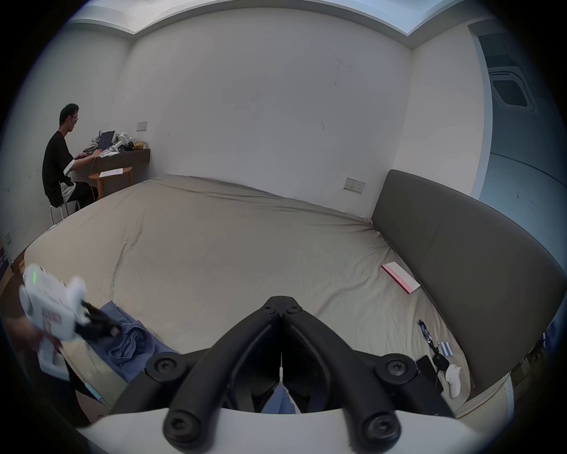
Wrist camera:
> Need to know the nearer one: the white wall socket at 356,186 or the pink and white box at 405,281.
The pink and white box.
